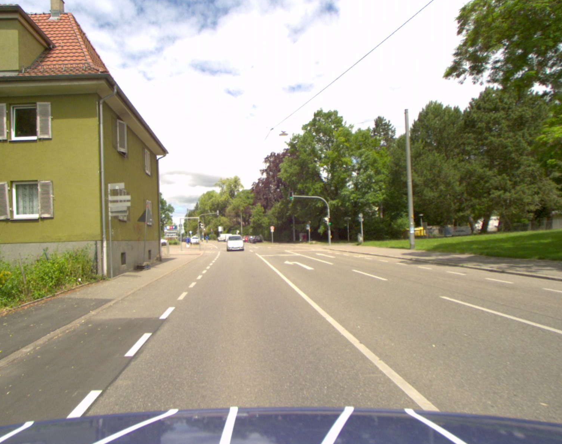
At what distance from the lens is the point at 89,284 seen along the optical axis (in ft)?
33.3

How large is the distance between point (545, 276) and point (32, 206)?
681 inches

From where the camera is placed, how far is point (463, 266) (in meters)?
15.5

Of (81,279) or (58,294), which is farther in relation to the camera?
(81,279)

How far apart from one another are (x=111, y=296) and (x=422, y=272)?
11.3 metres

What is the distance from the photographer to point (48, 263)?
8.79 m

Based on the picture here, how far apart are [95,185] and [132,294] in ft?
13.9

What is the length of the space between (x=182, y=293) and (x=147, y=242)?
8373 millimetres

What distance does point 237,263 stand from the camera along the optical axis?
19475 mm

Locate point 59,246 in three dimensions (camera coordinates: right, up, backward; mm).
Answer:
(-7680, -837, -10765)

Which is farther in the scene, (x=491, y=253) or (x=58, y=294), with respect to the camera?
(x=491, y=253)

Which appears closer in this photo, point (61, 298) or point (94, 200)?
point (61, 298)

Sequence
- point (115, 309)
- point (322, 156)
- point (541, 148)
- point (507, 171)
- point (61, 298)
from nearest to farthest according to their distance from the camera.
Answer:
point (115, 309)
point (61, 298)
point (541, 148)
point (507, 171)
point (322, 156)

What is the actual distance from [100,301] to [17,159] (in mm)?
6569

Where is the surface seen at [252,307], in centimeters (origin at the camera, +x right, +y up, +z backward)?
(-72, -194, -766)

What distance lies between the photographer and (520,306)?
776 centimetres

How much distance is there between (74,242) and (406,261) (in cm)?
1624

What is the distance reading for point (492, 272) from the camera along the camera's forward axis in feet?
44.6

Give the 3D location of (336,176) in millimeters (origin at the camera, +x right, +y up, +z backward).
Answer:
(6967, 6013, -47434)

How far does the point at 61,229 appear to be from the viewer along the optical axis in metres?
10.8

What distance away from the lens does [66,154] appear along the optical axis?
11.0 m

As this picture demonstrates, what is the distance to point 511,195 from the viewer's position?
118ft

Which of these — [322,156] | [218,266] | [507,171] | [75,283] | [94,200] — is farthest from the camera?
[322,156]
